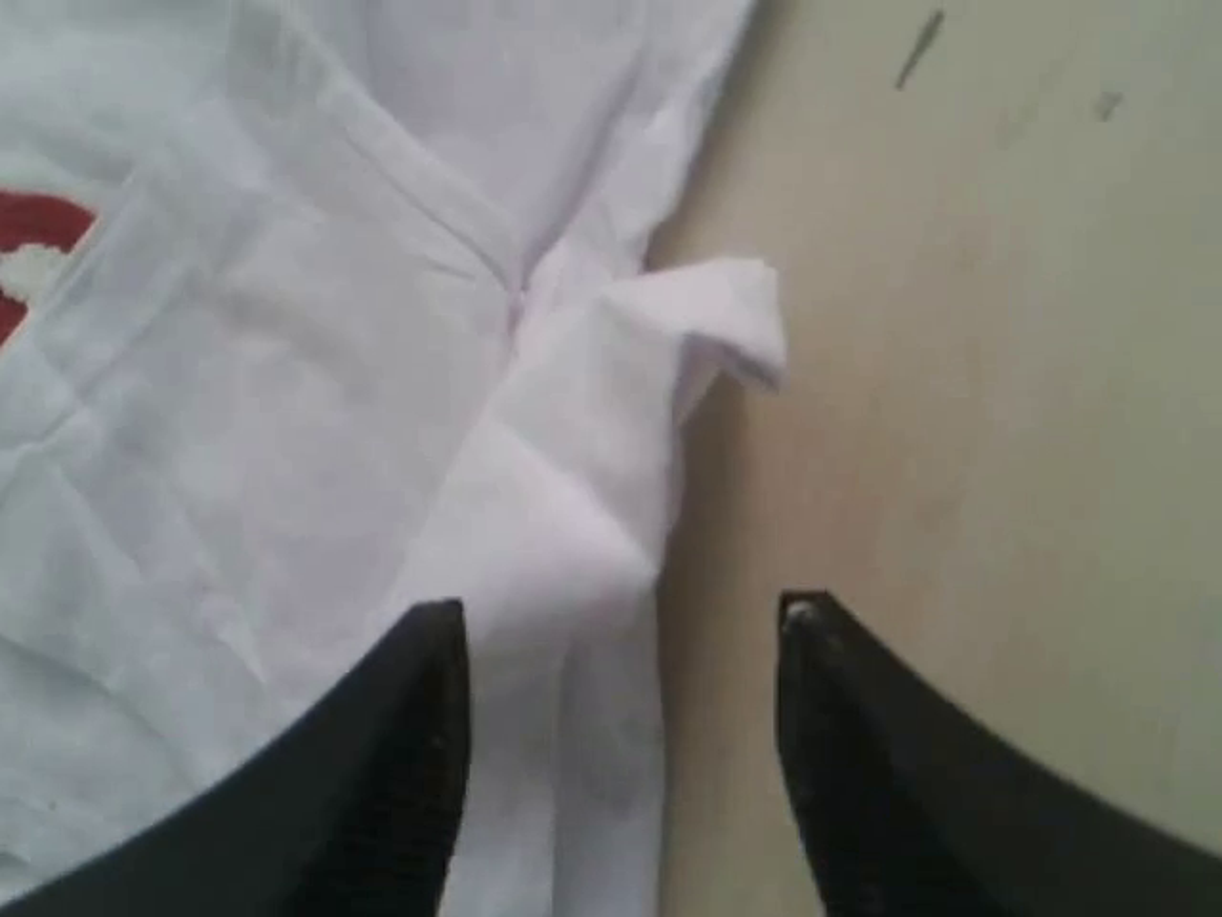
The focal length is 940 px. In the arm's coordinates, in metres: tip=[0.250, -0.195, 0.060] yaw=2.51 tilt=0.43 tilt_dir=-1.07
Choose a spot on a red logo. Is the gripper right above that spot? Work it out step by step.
Red logo: at (31, 239)
Where the gripper would land: (762, 510)
Gap right in the image: about -0.178 m
Gap up in the image: about 0.054 m
Image right, in the arm's axes = (cos(yaw), sin(yaw)) = (cos(2.51), sin(2.51)) = (-0.807, 0.590)
Image up, in the arm's axes = (-sin(yaw), cos(yaw)) = (-0.590, -0.807)
Move = gap right * image right + gap up * image up = -0.178 * (-0.807, 0.590) + 0.054 * (-0.590, -0.807) = (0.112, -0.149) m
New position = tip + move = (0.250, -0.195) + (0.112, -0.149) = (0.362, -0.344) m
Distance to move = sqrt(0.112^2 + (-0.149)^2) = 0.186 m
Lined up (within 0.02 m)? 0.186 >= 0.02, so no
